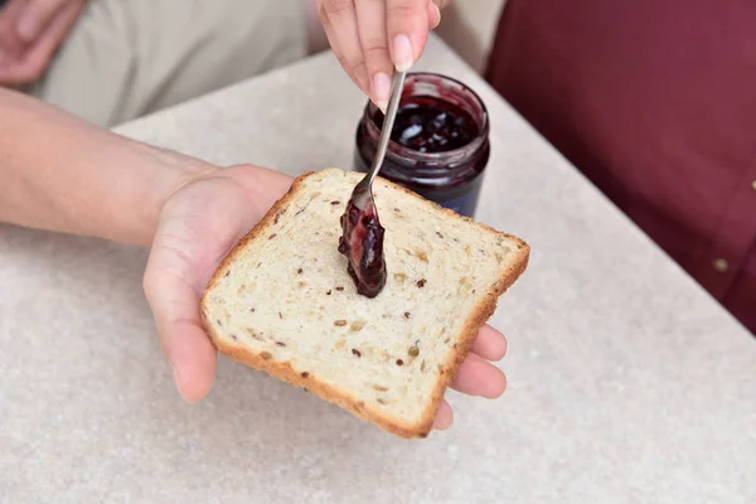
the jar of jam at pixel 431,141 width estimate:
72 millimeters
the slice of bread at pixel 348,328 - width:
114 millimeters
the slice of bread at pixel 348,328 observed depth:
553 millimeters
